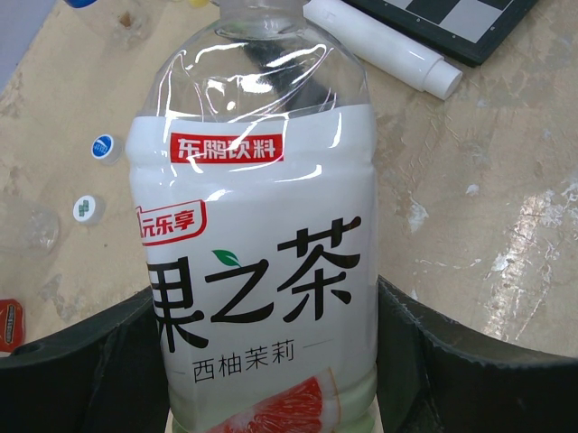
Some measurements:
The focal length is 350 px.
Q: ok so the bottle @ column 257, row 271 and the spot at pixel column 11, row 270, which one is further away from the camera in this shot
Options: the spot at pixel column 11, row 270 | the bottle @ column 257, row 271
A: the spot at pixel column 11, row 270
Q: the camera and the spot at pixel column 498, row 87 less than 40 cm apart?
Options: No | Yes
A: Yes
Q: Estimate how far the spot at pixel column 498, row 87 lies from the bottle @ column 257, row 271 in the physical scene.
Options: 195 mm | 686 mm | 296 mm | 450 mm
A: 296 mm
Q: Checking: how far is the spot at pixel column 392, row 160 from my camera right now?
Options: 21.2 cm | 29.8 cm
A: 29.8 cm
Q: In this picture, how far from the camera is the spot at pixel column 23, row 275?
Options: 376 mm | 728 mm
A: 376 mm
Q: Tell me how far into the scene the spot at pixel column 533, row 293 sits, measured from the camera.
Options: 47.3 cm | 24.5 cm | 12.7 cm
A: 24.5 cm
